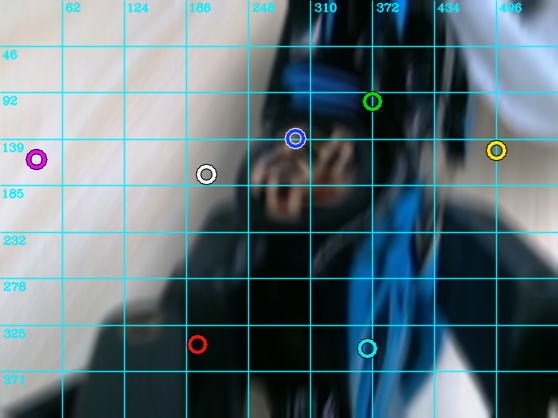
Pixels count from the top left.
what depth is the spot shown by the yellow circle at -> 17.0 cm.
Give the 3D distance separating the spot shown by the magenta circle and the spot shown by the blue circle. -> 9.2 cm.
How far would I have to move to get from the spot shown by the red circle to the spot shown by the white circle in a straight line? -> 8.3 cm.
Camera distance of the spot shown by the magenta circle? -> 14.4 cm.
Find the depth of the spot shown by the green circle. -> 8.8 cm.
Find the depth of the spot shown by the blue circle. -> 8.4 cm.
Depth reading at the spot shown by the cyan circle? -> 7.9 cm.
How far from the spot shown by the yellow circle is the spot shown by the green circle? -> 10.1 cm.
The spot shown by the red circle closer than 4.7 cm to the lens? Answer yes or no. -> No.
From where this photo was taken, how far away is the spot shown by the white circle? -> 14.9 cm.
